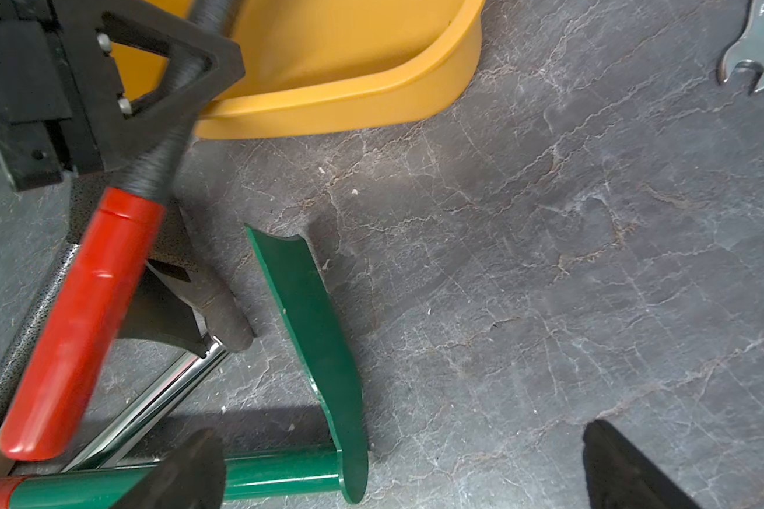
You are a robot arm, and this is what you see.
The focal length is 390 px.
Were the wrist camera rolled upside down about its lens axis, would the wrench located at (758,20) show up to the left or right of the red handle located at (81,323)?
left

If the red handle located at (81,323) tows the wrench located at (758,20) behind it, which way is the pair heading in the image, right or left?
left

